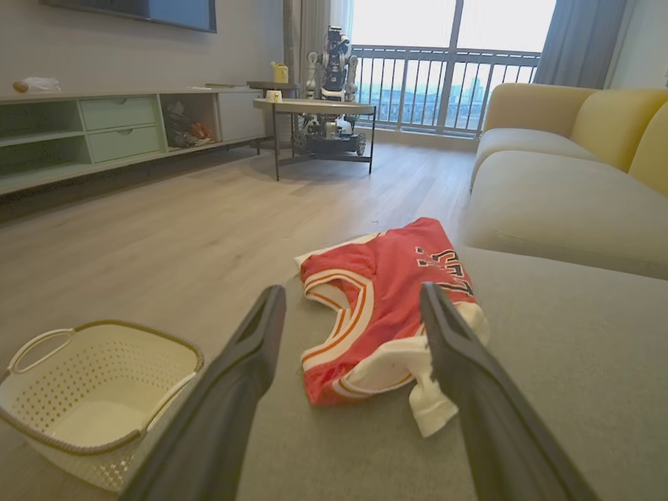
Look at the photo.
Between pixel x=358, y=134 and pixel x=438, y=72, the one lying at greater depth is pixel x=438, y=72.
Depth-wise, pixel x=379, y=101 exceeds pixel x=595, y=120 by 2.13m.
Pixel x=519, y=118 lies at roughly 2.63m from the camera.
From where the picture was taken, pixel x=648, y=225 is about 0.68m away.
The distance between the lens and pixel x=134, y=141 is 1.92m.
